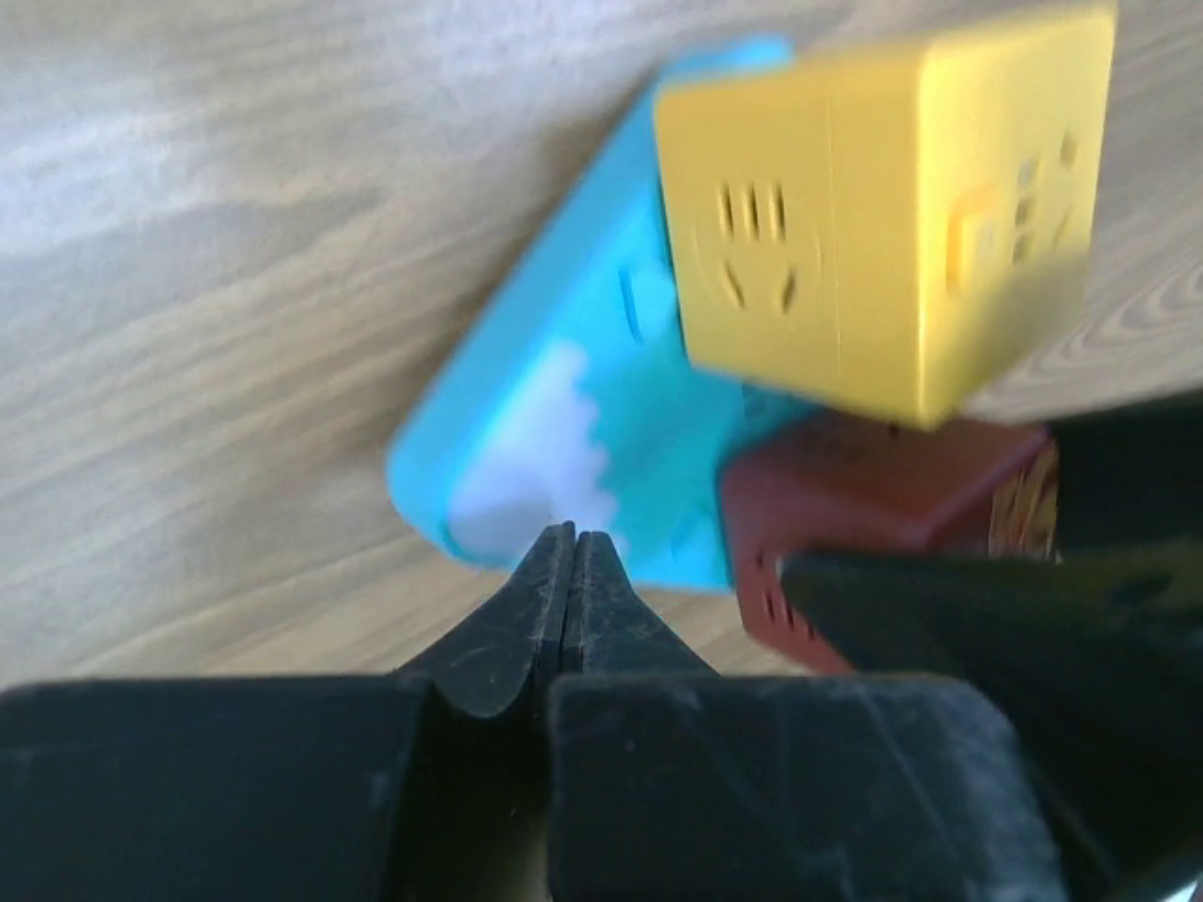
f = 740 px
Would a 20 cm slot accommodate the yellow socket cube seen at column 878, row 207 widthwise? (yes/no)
Yes

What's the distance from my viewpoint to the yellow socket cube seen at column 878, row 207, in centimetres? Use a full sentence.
The distance between the lens and the yellow socket cube seen at column 878, row 207 is 11.0 cm.

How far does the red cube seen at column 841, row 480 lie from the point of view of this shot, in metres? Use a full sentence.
Relative to the camera, the red cube seen at column 841, row 480 sits at a depth of 0.157 m.

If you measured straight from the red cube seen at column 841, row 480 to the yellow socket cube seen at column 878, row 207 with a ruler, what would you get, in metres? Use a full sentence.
The real-world distance between the red cube seen at column 841, row 480 and the yellow socket cube seen at column 878, row 207 is approximately 0.064 m.

